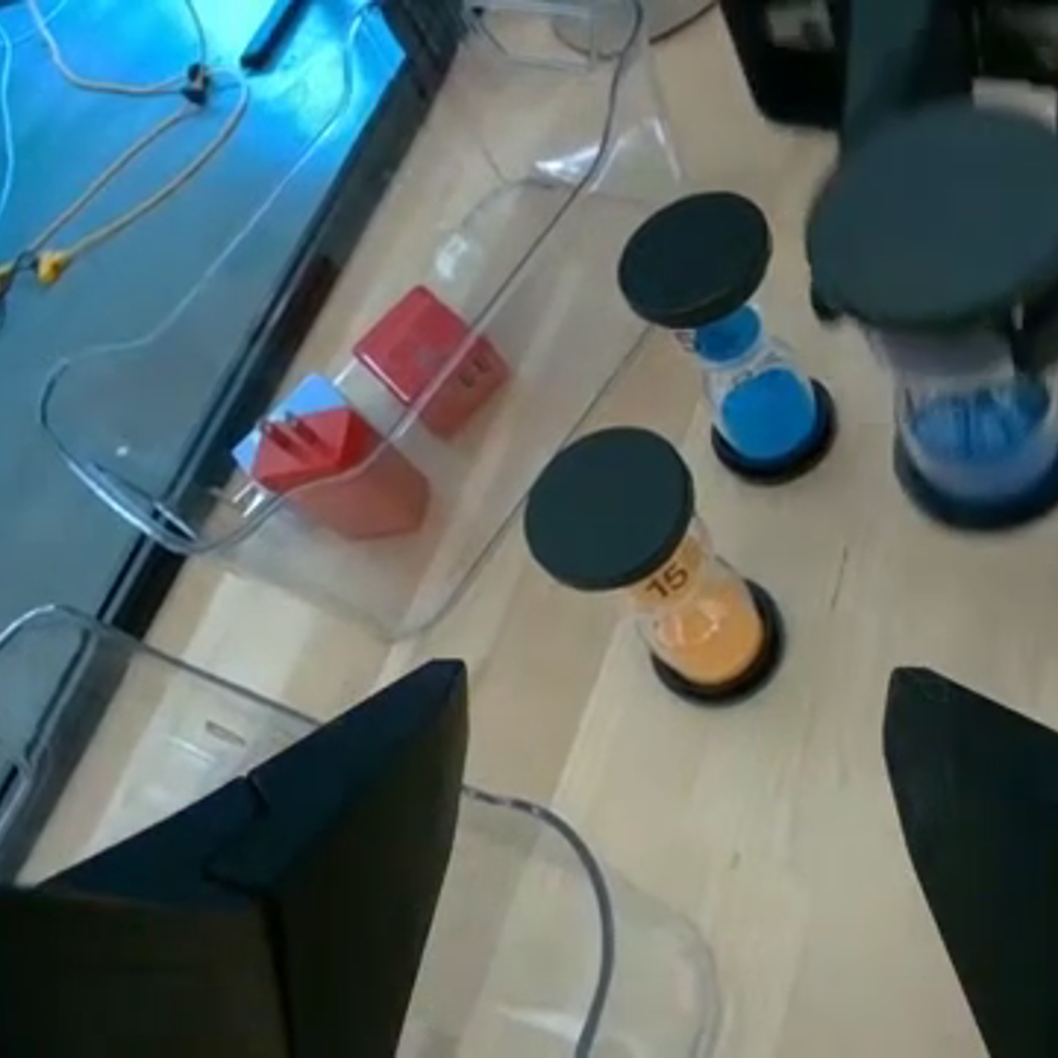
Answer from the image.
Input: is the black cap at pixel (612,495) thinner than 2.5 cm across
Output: No
